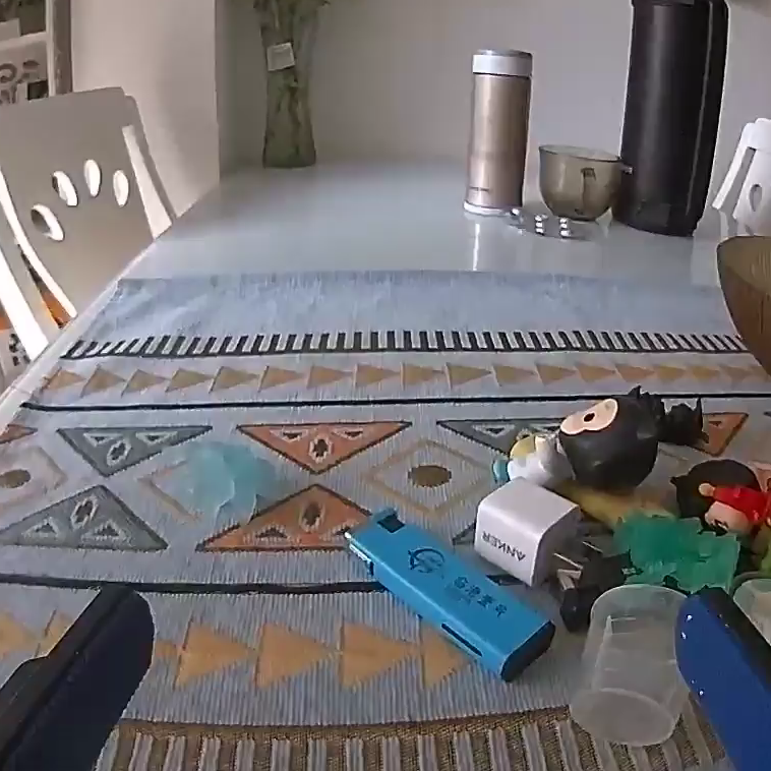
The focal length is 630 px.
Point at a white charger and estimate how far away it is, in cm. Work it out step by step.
Pixel: (526, 523)
Endpoints: (480, 504), (557, 548)
Size in pixels = √((557 - 480)² + (548 - 504)²) = 89 px
Real size ≈ 3.1 cm
Depth = focal length · real size / size in pixels = 630 · 3.1 / 89 = 21.9 cm
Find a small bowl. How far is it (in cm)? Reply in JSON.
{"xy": [577, 179], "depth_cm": 66.6}
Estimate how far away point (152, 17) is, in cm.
73.0
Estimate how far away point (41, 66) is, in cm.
82.2
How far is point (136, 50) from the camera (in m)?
0.754
